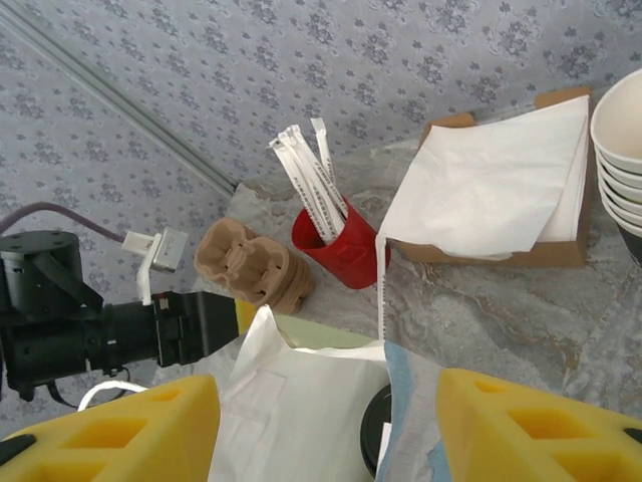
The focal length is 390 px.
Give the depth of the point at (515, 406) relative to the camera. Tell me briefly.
About 71 mm.
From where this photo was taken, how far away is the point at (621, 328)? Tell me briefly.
Somewhere near 363 mm.
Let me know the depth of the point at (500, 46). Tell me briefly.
514 mm.
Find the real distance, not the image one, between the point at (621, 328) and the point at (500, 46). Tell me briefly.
Estimated: 375 mm.
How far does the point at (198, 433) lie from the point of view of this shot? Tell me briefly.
82 mm from the camera.
